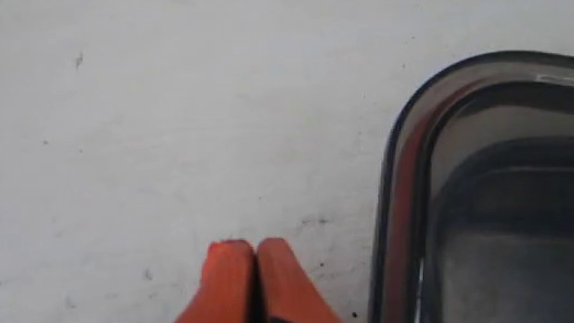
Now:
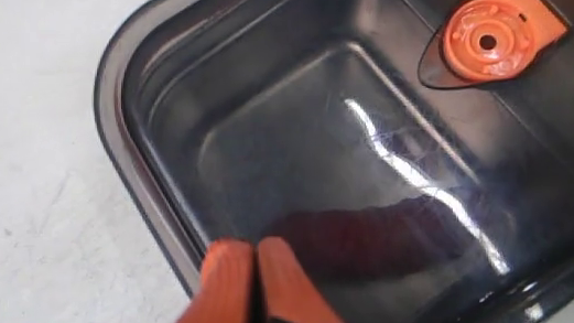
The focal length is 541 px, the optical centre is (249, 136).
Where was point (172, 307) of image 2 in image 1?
out of view
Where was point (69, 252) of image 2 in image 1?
out of view
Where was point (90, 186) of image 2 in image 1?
hidden
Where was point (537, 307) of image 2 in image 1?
out of view
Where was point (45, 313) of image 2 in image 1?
out of view
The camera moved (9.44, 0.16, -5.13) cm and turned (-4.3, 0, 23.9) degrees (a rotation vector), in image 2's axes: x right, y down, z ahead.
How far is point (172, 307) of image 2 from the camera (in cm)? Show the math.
Same point in image 1: out of view, so can't triangulate
Depth by eye ≈ 23.4 cm
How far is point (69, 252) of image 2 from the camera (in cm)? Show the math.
Same point in image 1: out of view, so can't triangulate
Depth by eye ≈ 24.5 cm
